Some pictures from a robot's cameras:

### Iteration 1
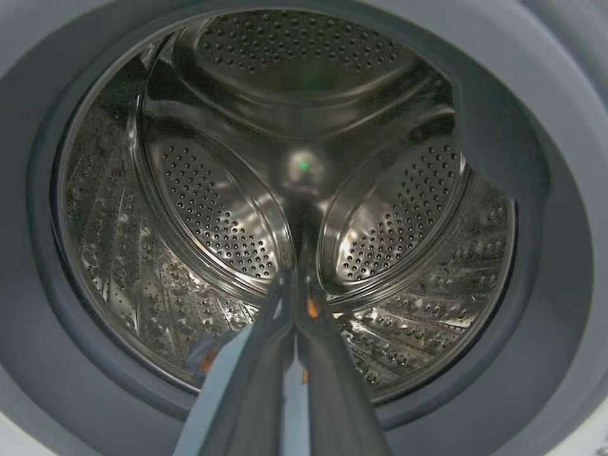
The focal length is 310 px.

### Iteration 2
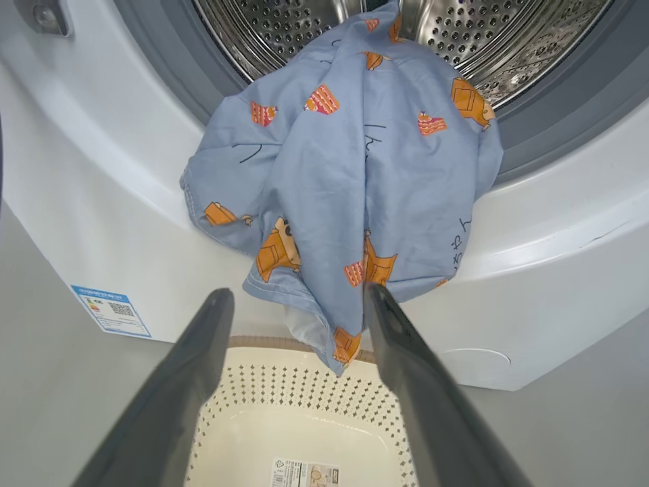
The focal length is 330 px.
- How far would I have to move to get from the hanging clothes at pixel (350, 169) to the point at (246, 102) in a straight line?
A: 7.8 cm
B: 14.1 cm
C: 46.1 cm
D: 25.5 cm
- A
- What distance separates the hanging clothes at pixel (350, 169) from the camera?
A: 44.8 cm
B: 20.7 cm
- B
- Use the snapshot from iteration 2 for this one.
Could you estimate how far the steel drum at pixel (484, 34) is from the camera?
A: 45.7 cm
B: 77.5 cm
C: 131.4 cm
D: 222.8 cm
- A
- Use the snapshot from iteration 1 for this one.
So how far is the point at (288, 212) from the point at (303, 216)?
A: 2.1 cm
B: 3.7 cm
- A
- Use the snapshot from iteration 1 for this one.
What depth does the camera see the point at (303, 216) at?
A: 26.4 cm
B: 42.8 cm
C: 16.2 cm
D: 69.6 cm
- B
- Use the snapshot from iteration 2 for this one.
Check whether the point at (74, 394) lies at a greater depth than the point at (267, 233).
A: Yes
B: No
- A
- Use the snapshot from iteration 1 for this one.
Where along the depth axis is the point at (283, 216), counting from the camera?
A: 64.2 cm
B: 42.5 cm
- B
